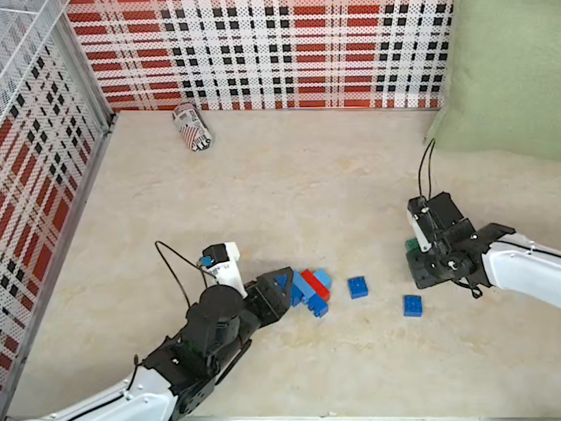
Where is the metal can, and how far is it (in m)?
(189, 120), 1.185 m
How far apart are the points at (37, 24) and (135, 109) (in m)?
0.475
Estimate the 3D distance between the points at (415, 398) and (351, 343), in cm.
13.7
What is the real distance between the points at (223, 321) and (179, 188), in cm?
53.2
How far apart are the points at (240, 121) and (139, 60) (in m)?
0.274
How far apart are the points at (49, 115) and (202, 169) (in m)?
0.331
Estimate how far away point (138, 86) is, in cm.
122.4
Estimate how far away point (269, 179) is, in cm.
113.1
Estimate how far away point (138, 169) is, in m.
1.140
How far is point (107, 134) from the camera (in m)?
1.250
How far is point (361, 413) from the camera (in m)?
0.810
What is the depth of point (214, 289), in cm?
66.6
